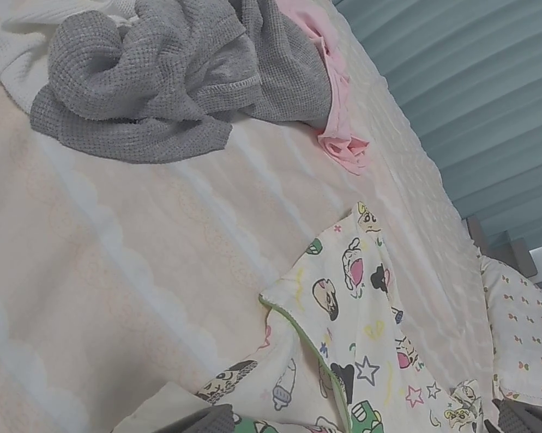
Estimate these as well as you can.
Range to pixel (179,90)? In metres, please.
0.193
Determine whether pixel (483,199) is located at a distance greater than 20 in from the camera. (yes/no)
Yes
